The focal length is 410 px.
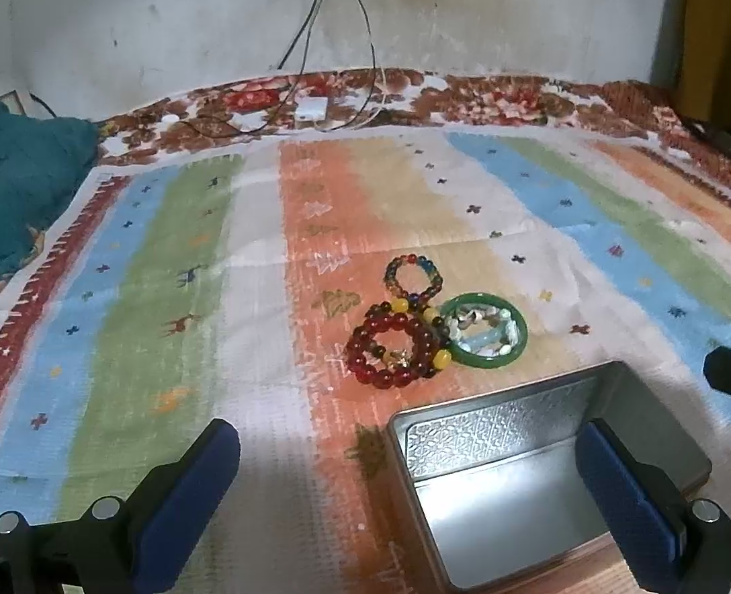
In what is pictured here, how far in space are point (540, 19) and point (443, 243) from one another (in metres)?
1.02

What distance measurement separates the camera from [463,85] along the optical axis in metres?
0.97

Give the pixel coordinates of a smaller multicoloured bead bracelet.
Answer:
(413, 275)

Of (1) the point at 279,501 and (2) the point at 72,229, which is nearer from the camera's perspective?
(1) the point at 279,501

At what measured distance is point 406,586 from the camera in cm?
17.0

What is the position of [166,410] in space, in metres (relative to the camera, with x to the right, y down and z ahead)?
(-0.145, 0.080, 0.265)

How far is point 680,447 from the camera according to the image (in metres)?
0.15

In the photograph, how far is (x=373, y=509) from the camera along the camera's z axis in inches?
8.23

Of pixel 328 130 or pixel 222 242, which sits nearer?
pixel 222 242

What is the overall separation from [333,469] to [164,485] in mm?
169

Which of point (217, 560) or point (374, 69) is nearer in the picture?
point (217, 560)

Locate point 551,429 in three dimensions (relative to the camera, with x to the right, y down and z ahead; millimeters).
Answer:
(109, 78, 218)

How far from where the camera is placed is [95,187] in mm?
642

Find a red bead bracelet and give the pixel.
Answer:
(394, 353)

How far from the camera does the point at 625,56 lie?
1021 millimetres

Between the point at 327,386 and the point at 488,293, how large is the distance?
0.575 feet

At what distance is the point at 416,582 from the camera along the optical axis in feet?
0.56

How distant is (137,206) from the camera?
562 millimetres

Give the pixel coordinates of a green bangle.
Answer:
[484,329]

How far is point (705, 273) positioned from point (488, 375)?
362 millimetres
